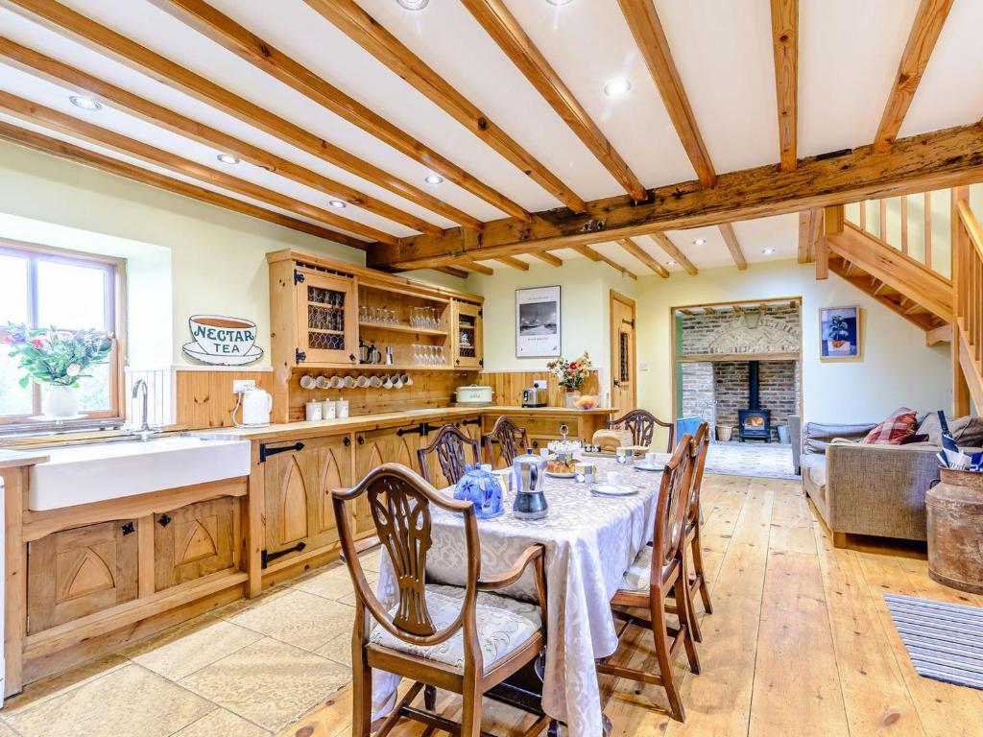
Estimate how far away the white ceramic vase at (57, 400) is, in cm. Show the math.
Edge pixels: (41, 402), (79, 402)
Actual size ~ 20.8 cm
Apparent size = 79 - 41 = 38 px
Focal length ~ 510 px
Distance from the camera = focal length * actual size / apparent size = 510 * 20.8 / 38 = 279.2 cm
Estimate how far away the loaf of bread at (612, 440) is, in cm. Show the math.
Edge pixels: (591, 440), (632, 442)
Actual size ~ 27.1 cm
Apparent size = sqrt((632 - 591)**2 + (442 - 440)**2) = 41 px
Distance from the camera = focal length * actual size / apparent size = 510 * 27.1 / 41 = 337.1 cm
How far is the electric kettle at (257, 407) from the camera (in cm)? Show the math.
Edge pixels: (257, 386), (257, 427)
Actual size ~ 28.0 cm
Apparent size = 427 - 386 = 41 px
Distance from the camera = focal length * actual size / apparent size = 510 * 28.0 / 41 = 348.3 cm
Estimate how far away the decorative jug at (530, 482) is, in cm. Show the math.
Edge pixels: (530, 453), (530, 520)
Actual size ~ 24.7 cm
Apparent size = 520 - 453 = 67 px
Distance from the camera = focal length * actual size / apparent size = 510 * 24.7 / 67 = 188.0 cm
